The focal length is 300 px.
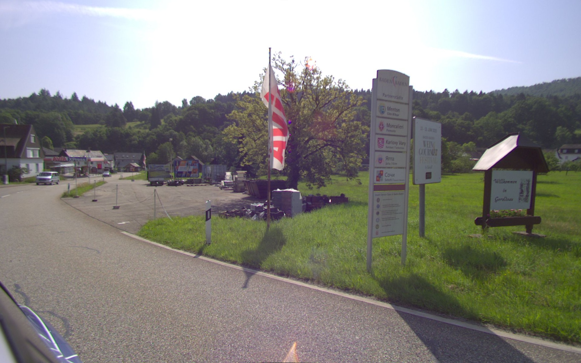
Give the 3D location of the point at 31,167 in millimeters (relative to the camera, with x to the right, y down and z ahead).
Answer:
(-48425, -2343, 57324)

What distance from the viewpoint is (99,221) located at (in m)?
12.7

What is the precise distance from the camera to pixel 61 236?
9064 mm

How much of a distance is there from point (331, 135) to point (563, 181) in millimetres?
54598

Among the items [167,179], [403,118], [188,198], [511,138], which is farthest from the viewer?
[167,179]

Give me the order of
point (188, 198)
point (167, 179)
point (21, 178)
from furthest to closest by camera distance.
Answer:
point (21, 178)
point (167, 179)
point (188, 198)

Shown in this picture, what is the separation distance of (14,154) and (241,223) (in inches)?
2498

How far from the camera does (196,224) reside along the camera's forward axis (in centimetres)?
1087

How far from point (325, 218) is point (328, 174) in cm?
1075

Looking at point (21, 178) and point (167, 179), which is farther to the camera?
point (21, 178)

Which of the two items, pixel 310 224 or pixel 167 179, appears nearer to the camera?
pixel 310 224

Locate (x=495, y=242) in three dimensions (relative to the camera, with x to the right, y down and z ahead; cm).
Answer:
(460, 132, 662)

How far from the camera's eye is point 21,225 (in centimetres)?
1096

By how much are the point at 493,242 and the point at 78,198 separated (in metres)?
28.9

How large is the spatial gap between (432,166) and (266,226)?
74957mm

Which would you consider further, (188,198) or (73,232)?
(188,198)

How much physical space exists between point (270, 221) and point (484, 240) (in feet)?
21.1

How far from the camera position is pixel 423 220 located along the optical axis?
9564 mm

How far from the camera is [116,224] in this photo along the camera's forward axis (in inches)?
462

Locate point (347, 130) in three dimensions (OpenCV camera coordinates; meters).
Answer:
(4.45, -3.54, 21.98)

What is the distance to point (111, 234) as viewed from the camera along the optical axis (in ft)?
31.0

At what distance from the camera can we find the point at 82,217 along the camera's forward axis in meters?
13.6

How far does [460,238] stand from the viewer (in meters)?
7.51
